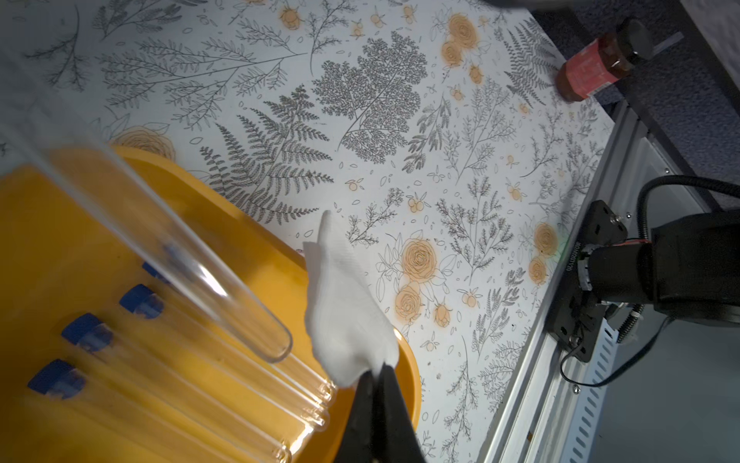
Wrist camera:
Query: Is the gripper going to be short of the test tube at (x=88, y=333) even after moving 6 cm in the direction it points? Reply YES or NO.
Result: NO
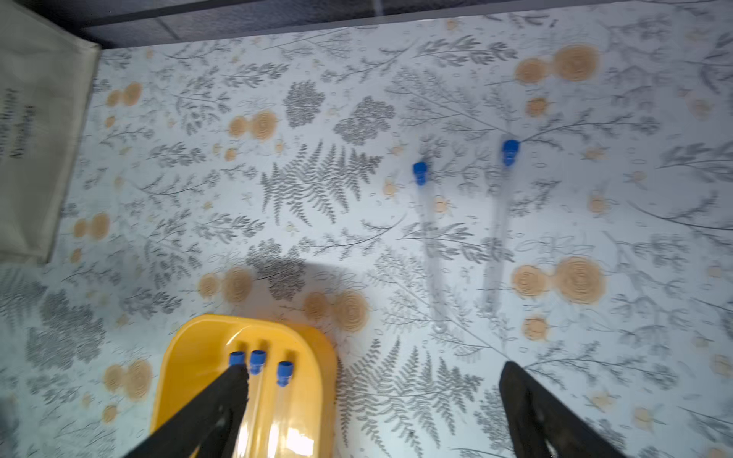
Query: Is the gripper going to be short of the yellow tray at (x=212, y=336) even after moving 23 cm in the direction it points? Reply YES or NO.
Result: NO
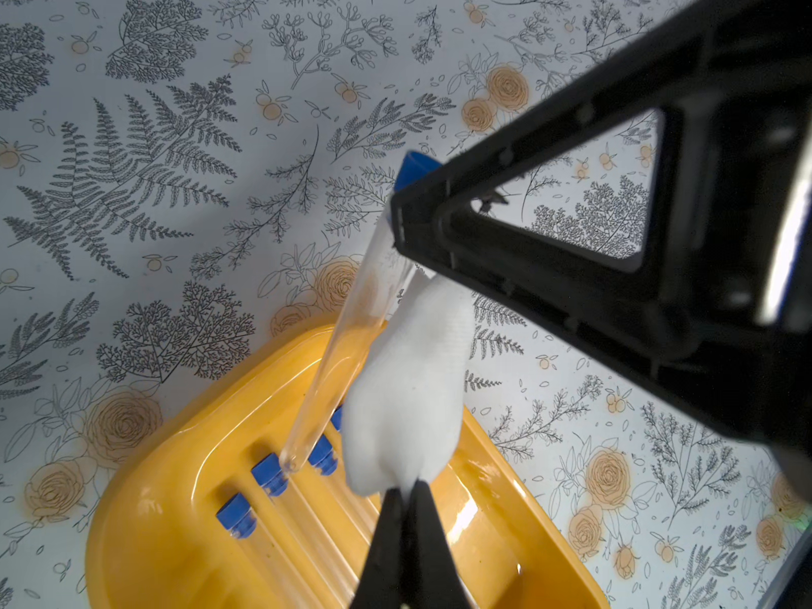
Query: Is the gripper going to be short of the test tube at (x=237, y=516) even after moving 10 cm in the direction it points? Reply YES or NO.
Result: NO
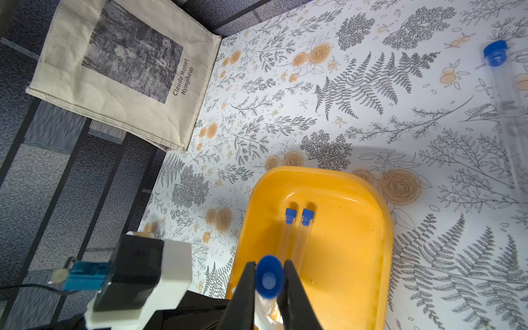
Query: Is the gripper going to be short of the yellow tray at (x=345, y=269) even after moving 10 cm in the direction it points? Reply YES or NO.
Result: NO
